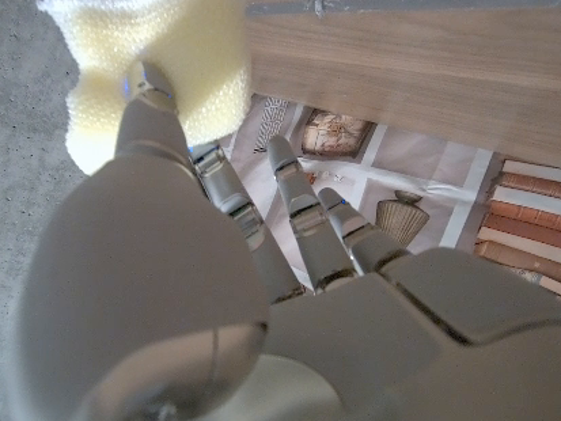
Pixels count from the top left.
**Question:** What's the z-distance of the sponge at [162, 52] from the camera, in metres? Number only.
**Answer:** 0.118

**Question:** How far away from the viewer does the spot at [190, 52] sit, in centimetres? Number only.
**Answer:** 12.0

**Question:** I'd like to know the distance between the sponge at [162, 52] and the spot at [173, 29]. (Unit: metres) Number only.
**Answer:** 0.009

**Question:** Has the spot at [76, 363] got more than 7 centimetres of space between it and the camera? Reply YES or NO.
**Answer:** NO

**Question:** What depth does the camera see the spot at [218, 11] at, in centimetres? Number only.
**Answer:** 11.7

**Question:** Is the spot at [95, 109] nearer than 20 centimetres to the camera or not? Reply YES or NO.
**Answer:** YES

